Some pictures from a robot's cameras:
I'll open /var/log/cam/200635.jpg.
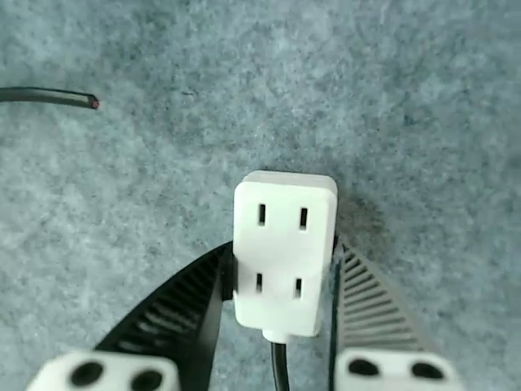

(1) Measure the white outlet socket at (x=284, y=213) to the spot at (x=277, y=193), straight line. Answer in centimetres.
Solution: 0.6 cm
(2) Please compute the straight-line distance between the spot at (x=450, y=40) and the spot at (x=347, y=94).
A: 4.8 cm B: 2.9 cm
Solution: B: 2.9 cm
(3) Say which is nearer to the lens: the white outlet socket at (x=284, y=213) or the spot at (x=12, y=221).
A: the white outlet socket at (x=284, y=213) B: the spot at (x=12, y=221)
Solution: A: the white outlet socket at (x=284, y=213)
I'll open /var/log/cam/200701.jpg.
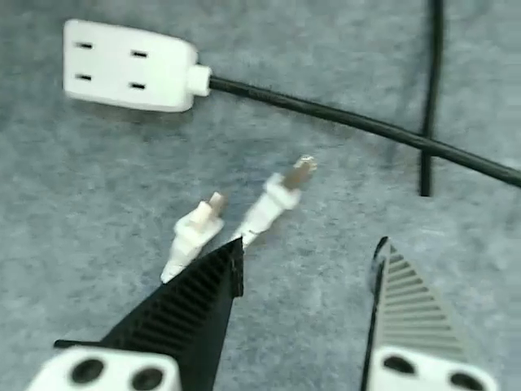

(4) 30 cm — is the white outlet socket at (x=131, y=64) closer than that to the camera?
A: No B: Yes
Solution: B: Yes
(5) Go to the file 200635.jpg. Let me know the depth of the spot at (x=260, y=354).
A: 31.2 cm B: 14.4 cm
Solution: B: 14.4 cm
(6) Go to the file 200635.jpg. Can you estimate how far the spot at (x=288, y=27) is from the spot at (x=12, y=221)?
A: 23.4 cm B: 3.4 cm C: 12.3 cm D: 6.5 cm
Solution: C: 12.3 cm
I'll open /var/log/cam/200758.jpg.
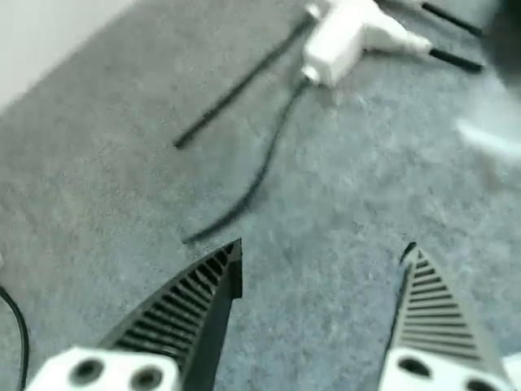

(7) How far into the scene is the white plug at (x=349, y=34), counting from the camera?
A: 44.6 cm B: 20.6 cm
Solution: B: 20.6 cm
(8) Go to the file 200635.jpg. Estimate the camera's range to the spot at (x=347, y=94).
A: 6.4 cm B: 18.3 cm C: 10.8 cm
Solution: C: 10.8 cm
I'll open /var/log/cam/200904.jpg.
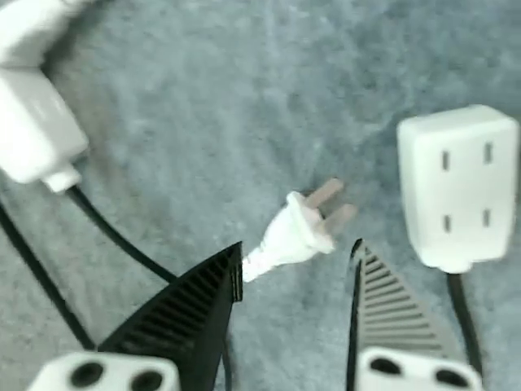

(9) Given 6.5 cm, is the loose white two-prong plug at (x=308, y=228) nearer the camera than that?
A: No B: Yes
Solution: A: No
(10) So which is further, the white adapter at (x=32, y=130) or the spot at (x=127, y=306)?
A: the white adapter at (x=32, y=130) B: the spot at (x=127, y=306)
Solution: B: the spot at (x=127, y=306)
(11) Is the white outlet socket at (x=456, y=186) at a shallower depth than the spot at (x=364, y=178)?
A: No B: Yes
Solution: B: Yes
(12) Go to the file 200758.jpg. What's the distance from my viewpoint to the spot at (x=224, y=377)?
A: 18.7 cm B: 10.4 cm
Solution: A: 18.7 cm
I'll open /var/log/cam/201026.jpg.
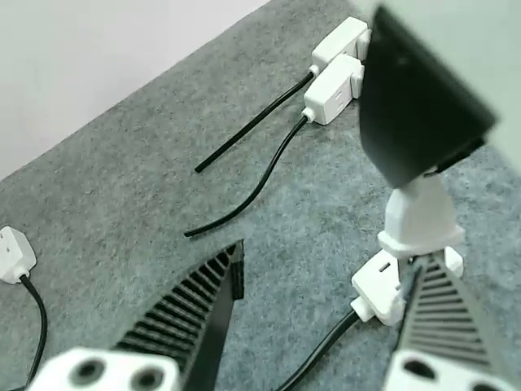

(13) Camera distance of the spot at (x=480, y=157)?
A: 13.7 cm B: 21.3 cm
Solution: B: 21.3 cm
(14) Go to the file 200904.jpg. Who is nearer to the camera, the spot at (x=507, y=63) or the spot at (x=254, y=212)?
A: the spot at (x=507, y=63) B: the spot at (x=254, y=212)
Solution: A: the spot at (x=507, y=63)
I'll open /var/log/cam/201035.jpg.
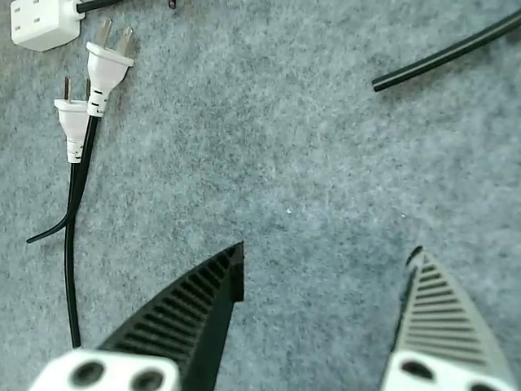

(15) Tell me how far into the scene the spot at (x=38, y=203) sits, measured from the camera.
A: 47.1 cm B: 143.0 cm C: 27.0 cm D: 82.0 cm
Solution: C: 27.0 cm
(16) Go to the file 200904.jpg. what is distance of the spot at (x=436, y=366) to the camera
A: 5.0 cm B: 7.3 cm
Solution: B: 7.3 cm
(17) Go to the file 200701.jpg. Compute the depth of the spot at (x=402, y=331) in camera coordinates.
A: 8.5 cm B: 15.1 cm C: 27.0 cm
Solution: A: 8.5 cm
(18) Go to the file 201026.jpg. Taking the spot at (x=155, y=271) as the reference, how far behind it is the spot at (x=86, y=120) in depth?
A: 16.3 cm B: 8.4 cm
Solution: A: 16.3 cm
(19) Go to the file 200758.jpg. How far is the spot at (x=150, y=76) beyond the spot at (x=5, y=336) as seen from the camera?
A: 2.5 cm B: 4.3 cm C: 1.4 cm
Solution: B: 4.3 cm
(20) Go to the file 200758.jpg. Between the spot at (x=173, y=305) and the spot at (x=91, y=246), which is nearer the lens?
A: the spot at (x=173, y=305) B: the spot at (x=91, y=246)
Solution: A: the spot at (x=173, y=305)
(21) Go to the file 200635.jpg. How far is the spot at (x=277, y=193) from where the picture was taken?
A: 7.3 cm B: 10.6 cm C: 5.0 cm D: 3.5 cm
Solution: B: 10.6 cm
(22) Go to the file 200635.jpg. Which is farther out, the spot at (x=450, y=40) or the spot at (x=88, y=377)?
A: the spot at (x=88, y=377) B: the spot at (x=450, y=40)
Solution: B: the spot at (x=450, y=40)
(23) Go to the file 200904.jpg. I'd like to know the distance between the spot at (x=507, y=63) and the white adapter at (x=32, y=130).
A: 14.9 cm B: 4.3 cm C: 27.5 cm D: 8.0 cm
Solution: A: 14.9 cm
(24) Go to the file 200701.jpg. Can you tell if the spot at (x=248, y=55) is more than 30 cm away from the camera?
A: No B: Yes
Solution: A: No
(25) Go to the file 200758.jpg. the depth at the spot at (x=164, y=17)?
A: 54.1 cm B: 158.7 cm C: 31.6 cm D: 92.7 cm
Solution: C: 31.6 cm
